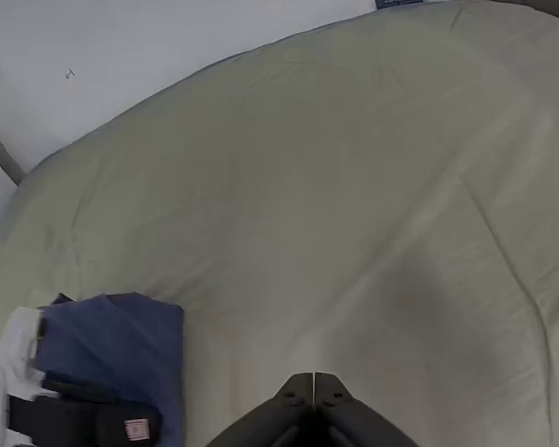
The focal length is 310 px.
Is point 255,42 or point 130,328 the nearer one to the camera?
point 130,328

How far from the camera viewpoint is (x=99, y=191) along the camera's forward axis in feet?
1.929

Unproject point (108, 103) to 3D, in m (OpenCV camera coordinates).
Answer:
(-0.730, -0.504, 1.138)

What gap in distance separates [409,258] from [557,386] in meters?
0.157

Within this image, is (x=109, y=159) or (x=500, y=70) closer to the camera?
(x=500, y=70)

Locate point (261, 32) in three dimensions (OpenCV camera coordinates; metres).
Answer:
(-0.080, -0.685, 0.989)

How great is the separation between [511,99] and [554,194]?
0.183 m

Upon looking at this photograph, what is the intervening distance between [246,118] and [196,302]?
1.184 feet

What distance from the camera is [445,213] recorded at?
25.8 cm

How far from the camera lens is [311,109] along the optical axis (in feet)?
1.544

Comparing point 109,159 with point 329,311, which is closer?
point 329,311

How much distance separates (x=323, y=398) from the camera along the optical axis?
0.083 m

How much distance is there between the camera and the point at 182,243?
36.6cm

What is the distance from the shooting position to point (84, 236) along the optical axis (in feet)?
1.596

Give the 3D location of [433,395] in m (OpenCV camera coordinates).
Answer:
(0.101, 0.116, 0.169)

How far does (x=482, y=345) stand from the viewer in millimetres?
175

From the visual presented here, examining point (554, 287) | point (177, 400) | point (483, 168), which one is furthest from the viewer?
point (483, 168)

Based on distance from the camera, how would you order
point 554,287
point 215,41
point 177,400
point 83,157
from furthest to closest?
point 215,41
point 83,157
point 177,400
point 554,287

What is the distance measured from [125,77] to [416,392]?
1340mm

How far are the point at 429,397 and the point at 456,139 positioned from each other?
0.919 ft

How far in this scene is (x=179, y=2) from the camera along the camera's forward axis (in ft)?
2.936

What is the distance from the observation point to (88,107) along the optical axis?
3.729 ft

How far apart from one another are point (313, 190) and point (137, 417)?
28.1 centimetres
